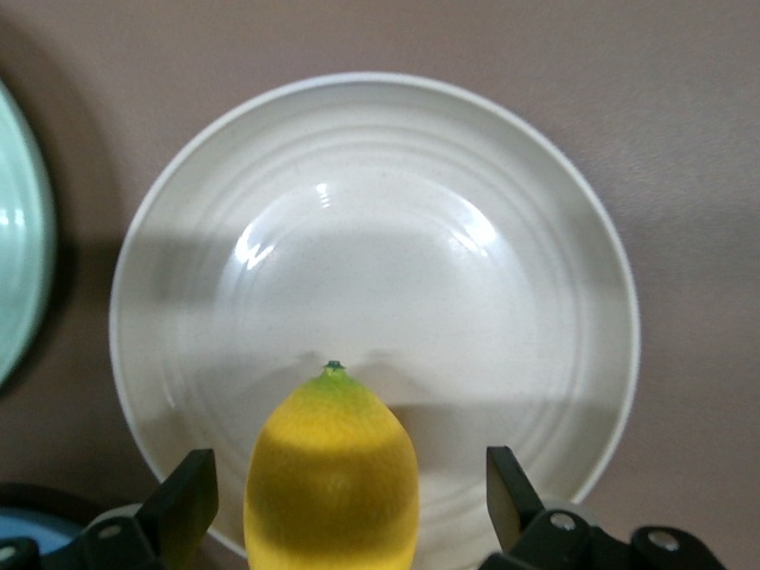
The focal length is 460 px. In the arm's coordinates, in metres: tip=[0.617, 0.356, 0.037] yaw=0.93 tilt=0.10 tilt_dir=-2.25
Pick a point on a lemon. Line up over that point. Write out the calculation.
Lemon: pixel (334, 476)
Spot straight below the gripper: (352, 454)
Error right in the image: about -0.001 m
Error up in the image: about 0.005 m, ignoring height (the point only appears below the landing spot because of the viewpoint)
Image right, in the arm's axes = (cos(yaw), sin(yaw)) = (cos(0.93), sin(0.93)) = (0.598, 0.802)
Image up, in the arm's axes = (-sin(yaw), cos(yaw)) = (-0.802, 0.598)
Move = error right * image right + error up * image up = -0.001 * (0.598, 0.802) + 0.005 * (-0.802, 0.598) = (-0.005, 0.002) m
Target = tip + move = (0.617, 0.356) + (-0.005, 0.002) = (0.612, 0.358) m
Length of the move = sqrt((-0.005)^2 + 0.002^2) = 0.005 m
Lined up before the move (within 0.02 m)? 0.005 < 0.02, so yes
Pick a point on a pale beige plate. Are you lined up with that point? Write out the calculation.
Pale beige plate: pixel (392, 273)
Spot straight below the gripper: (352, 454)
Error right in the image: about 0.014 m
Error up in the image: about 0.062 m
Image right, in the arm's axes = (cos(yaw), sin(yaw)) = (cos(0.93), sin(0.93)) = (0.598, 0.802)
Image up, in the arm's axes = (-sin(yaw), cos(yaw)) = (-0.802, 0.598)
Move = error right * image right + error up * image up = 0.014 * (0.598, 0.802) + 0.062 * (-0.802, 0.598) = (-0.041, 0.048) m
Target = tip + move = (0.617, 0.356) + (-0.041, 0.048) = (0.576, 0.404) m
Length of the move = sqrt((-0.041)^2 + 0.048^2) = 0.063 m
Lined up (within 0.02 m)? 0.063 >= 0.02, so no
